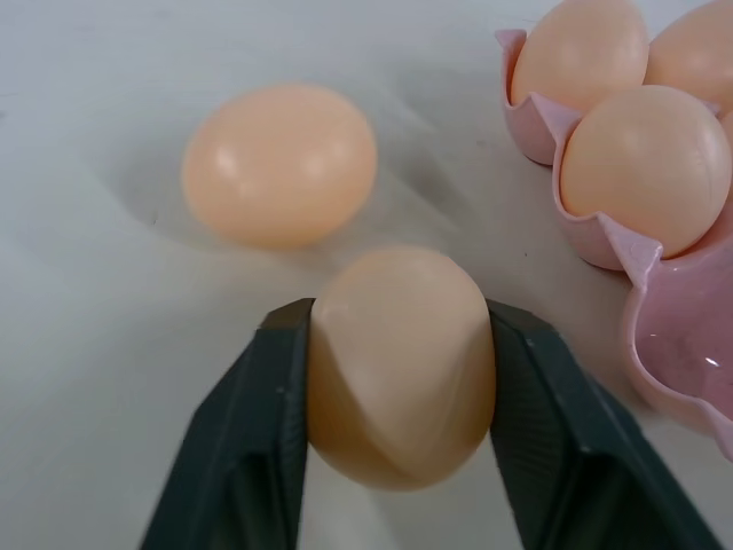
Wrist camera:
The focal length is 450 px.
(1) pixel 276,274 further from lens than pixel 434,334
(yes/no)
Solution: Yes.
(2) What's the depth of pixel 475,352 in this frame?
Solution: 82 millimetres.
(3) Tell me the distance from the viewpoint to pixel 396,343.
Solution: 79 millimetres.
(4) Tell me the distance from the camera to pixel 573,175.
Solution: 125 millimetres.
